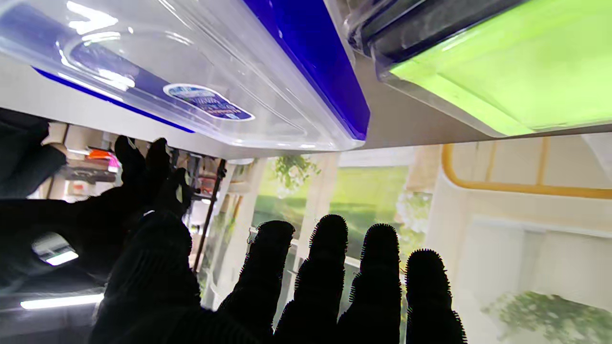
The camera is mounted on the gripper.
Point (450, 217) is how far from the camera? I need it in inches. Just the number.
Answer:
14.1
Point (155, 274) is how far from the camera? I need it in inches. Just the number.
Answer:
2.5
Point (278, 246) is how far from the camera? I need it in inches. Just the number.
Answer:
4.7
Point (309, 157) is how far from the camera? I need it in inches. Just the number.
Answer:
25.7
